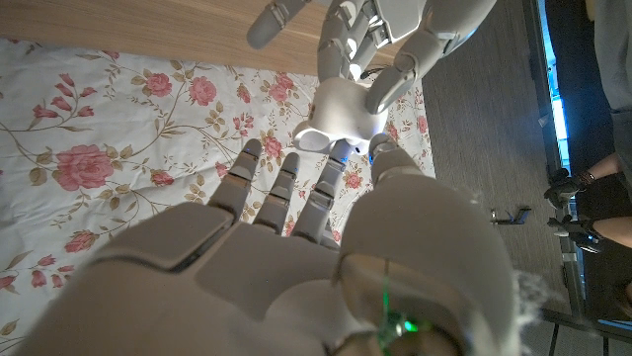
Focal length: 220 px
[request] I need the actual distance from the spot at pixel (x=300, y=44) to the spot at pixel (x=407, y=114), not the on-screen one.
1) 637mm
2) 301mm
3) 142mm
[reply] 1)
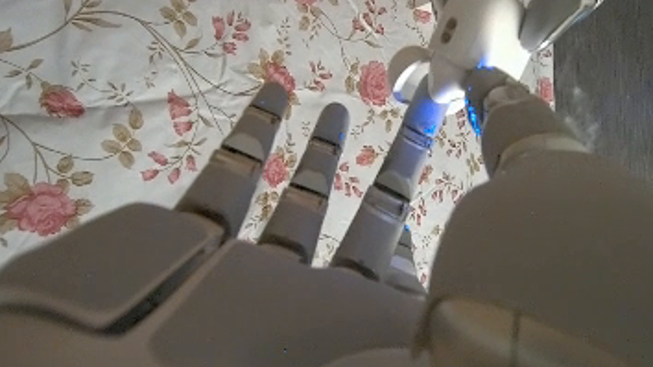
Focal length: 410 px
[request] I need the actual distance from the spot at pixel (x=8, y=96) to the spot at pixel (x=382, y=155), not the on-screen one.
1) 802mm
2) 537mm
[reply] 2)
